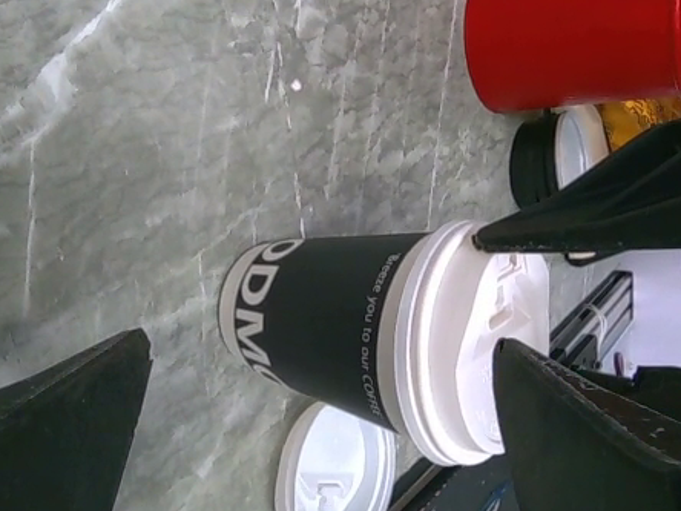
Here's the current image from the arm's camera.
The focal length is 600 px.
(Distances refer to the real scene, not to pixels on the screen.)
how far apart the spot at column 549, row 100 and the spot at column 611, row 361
~496 mm
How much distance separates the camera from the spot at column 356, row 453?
~342 mm
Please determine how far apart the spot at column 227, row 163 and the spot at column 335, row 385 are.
~112 mm
